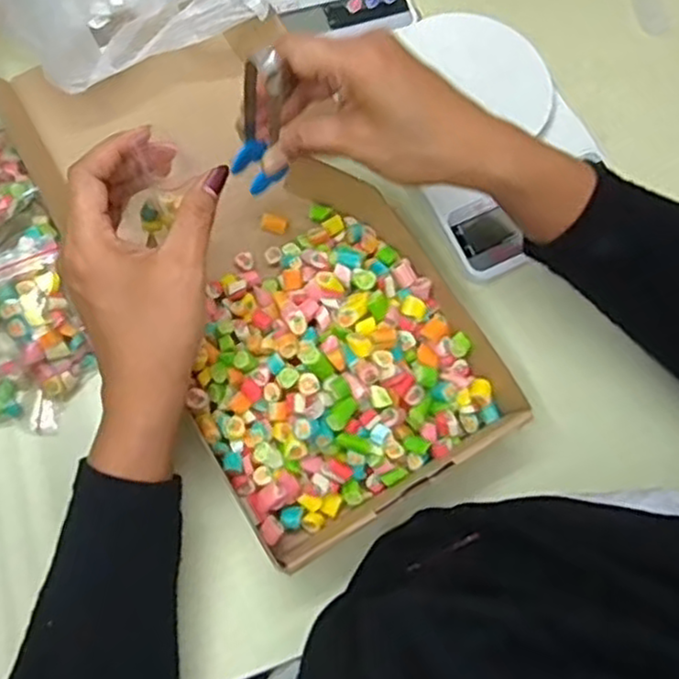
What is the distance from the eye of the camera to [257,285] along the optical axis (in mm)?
449

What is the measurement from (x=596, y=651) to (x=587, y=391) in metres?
0.23

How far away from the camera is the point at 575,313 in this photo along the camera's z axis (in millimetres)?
482

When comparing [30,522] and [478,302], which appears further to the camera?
[478,302]

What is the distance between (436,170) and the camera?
0.36 m

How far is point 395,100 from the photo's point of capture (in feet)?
1.15

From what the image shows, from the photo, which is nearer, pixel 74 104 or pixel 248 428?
pixel 248 428

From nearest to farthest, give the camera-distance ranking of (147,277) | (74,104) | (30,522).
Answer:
(147,277), (30,522), (74,104)

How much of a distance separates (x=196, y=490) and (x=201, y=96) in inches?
10.70

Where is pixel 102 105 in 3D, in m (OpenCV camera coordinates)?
(-0.169, -0.166, 0.468)

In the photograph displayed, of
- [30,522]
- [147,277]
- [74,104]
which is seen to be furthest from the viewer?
[74,104]

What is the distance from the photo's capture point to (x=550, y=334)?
48.1 centimetres

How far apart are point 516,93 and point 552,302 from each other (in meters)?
0.15

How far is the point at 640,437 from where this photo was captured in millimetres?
467

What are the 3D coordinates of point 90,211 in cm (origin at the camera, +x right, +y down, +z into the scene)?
(-12.0, -6.2, 32.2)

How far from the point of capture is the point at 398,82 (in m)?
0.35

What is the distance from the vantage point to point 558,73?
1.849 feet

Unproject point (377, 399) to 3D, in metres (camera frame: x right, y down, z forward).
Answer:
(0.018, 0.031, 0.414)

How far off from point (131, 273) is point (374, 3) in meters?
0.31

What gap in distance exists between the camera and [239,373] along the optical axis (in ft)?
1.33

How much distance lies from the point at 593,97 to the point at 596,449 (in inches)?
10.66

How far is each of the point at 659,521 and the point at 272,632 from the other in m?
0.21

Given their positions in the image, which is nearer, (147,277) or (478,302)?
(147,277)
